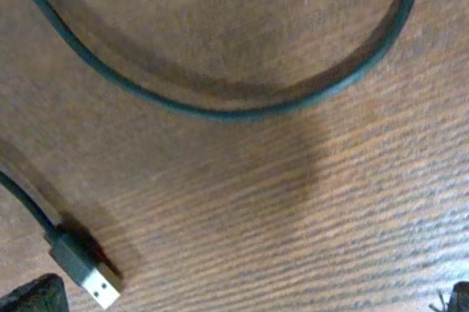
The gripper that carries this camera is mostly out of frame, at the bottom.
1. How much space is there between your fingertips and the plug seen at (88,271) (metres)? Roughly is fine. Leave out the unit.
0.08
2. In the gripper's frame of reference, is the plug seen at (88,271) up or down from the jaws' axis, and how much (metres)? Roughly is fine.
down by 0.03
